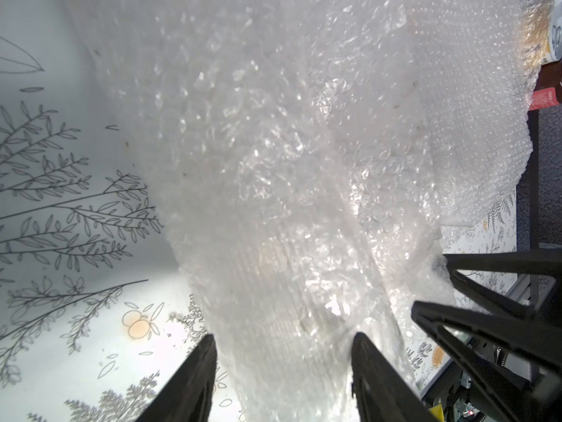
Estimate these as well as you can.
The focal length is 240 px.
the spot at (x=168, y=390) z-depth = 0.068m
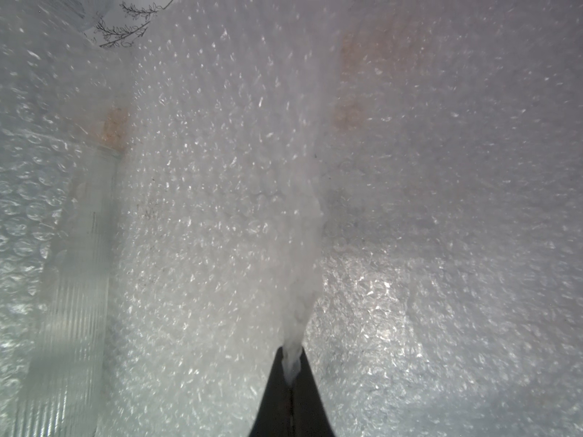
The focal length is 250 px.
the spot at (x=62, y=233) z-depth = 0.197m
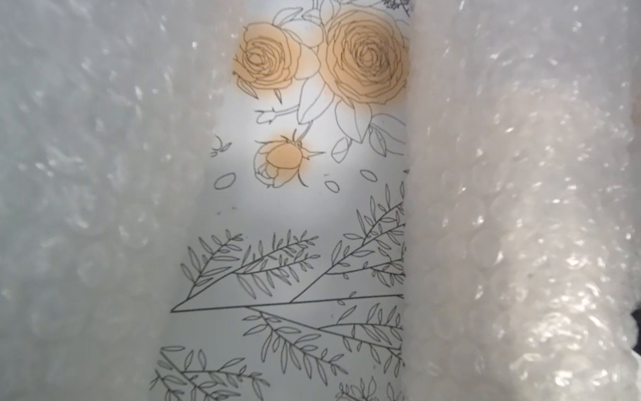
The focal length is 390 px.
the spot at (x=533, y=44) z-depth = 0.118m
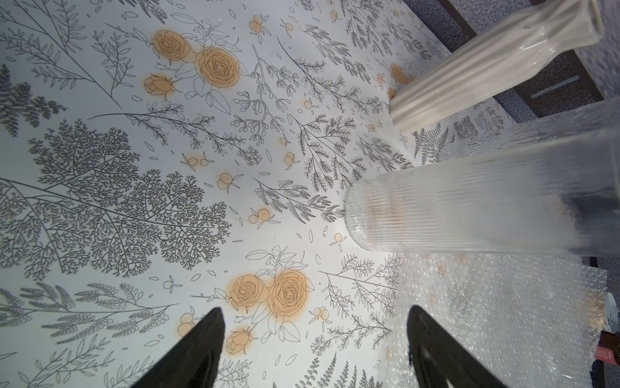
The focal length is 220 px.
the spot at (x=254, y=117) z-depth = 0.223m
